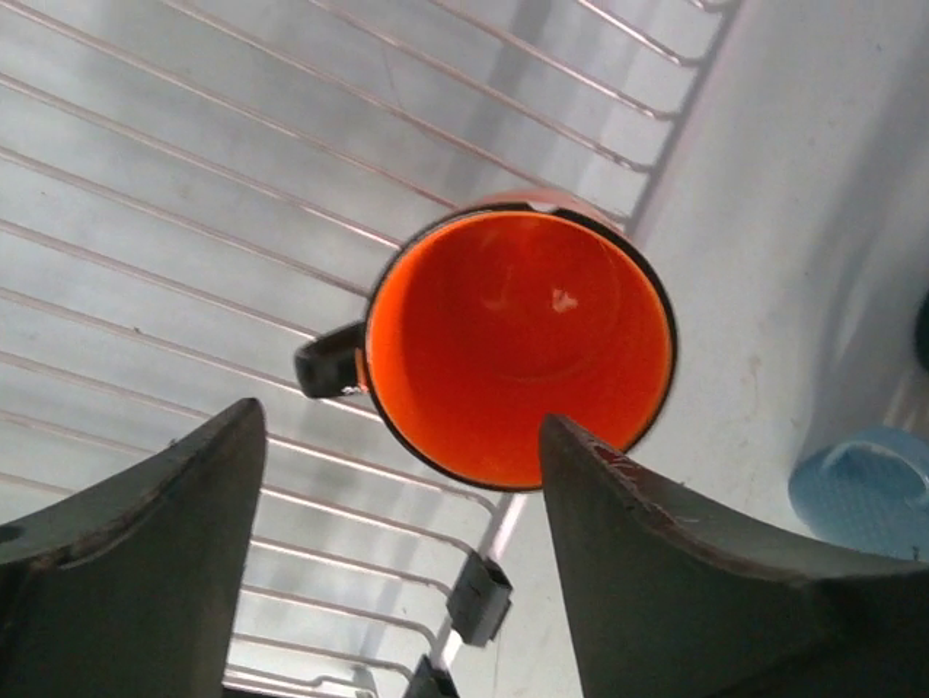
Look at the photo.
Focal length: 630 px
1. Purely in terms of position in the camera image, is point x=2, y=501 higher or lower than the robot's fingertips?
lower
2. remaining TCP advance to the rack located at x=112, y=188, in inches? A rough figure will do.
6 inches
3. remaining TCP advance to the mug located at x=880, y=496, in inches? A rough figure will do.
3 inches
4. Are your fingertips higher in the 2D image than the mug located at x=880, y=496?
yes
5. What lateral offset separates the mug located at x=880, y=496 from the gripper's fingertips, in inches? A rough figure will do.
10 inches right
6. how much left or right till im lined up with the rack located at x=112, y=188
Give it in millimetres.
122 millimetres left
